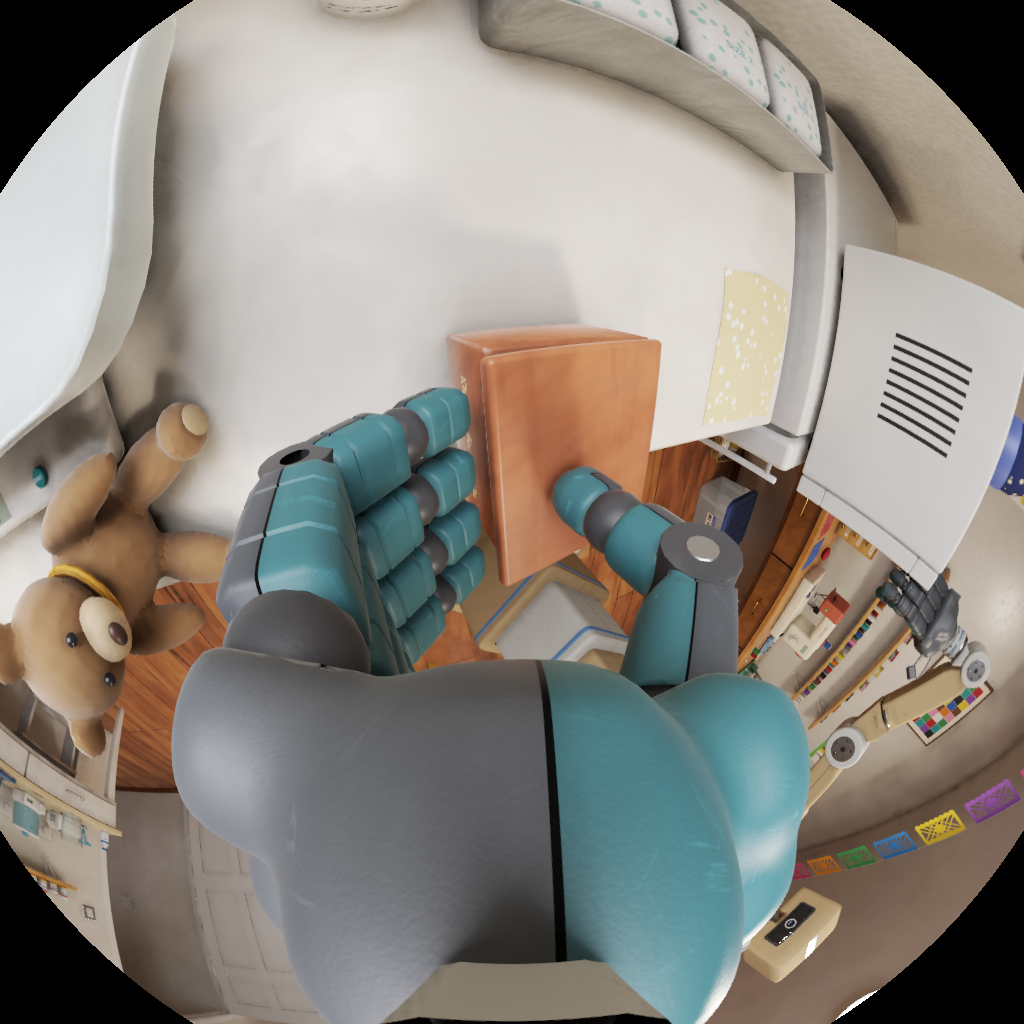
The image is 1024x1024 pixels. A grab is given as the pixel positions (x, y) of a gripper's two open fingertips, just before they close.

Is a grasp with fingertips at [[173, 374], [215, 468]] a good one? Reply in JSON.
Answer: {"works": true}

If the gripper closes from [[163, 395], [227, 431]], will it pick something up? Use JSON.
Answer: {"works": true}

